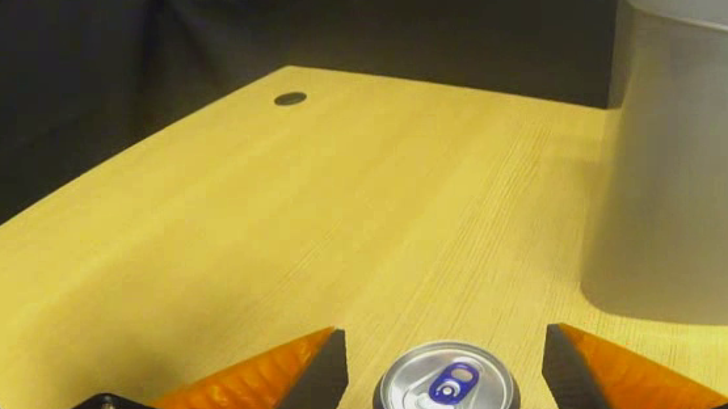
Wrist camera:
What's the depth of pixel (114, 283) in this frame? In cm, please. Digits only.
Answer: 34.1
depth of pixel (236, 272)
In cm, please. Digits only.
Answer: 34.5
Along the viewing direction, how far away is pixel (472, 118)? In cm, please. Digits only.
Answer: 51.5
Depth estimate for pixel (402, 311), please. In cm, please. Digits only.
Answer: 29.4
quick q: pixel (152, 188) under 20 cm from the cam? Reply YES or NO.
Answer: NO
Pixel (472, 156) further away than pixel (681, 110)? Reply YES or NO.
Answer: YES
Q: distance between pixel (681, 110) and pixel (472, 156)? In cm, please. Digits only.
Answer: 28.8
